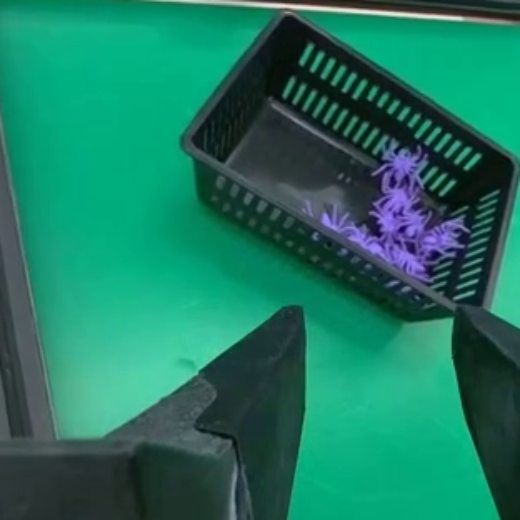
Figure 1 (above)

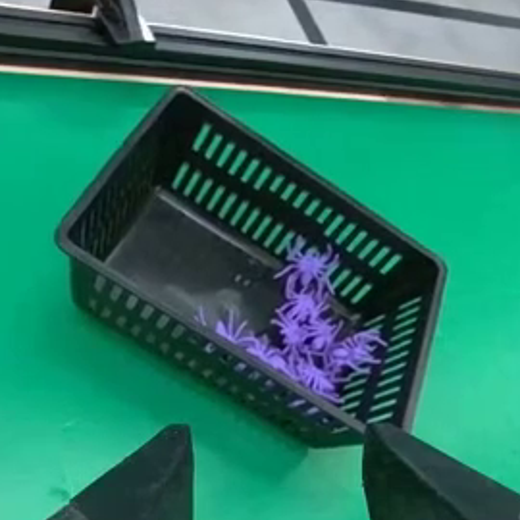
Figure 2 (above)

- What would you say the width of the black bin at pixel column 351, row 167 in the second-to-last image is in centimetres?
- 10.7 cm
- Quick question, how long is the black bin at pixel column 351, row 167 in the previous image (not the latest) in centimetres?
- 15.3 cm
